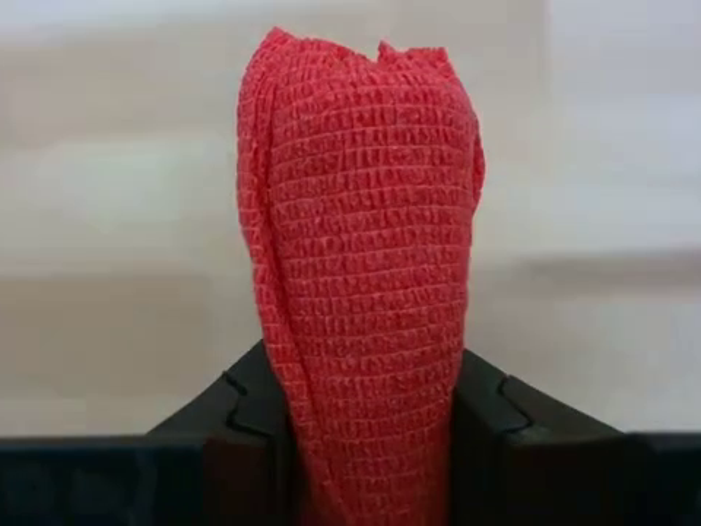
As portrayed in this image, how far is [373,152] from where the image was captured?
0.07 meters

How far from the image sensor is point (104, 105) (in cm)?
15.7

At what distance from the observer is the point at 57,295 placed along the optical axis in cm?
15.8

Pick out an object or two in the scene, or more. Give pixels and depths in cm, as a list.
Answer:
- red roll [361, 250]: 6.6 cm

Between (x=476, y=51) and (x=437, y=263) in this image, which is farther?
(x=476, y=51)

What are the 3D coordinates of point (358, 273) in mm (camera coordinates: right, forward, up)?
(1, 66, -2)

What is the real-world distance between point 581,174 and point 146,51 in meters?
0.15

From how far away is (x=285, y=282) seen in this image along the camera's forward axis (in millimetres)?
69

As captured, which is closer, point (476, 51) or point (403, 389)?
point (403, 389)

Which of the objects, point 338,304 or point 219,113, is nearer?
point 338,304

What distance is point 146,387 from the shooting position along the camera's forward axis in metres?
0.15

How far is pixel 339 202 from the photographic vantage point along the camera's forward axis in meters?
0.07

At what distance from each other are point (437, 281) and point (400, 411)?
0.02 metres

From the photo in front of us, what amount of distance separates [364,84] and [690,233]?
0.13 metres

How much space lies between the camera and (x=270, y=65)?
70mm

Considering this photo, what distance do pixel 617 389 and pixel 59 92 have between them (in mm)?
205

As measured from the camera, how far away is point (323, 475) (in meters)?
0.07

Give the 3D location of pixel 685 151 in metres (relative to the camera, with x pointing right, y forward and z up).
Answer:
(0.100, 0.148, 0.033)
